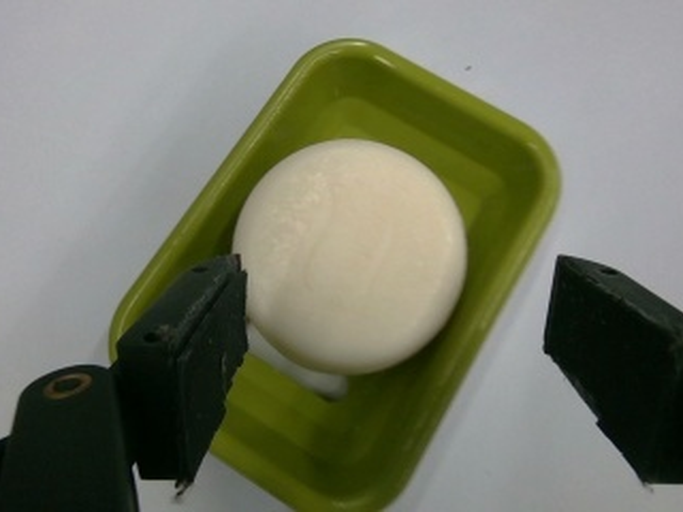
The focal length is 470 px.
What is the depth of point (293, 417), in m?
0.148
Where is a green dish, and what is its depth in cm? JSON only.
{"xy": [329, 453], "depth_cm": 14.2}
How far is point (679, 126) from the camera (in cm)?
18.7
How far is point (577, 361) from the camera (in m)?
0.088
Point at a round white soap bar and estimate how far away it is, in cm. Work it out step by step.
Location: (351, 240)
Opposite edges: (326, 142), (377, 368)
Size in pixels = √((377 - 326)² + (368 - 142)²) = 232 px
True size ≈ 6.5 cm
Distance from the camera = focal length · true size / size in pixels = 470 · 6.5 / 232 = 13.2 cm
